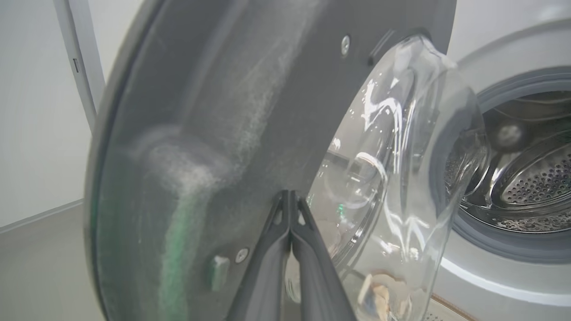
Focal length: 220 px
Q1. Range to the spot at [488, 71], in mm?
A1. 328

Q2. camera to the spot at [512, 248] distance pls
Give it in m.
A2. 0.385

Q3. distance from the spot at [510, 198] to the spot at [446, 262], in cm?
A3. 37.0

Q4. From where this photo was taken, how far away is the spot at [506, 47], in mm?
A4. 303

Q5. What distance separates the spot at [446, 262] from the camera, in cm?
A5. 45.6

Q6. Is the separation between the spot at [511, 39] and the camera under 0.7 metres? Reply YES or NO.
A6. YES

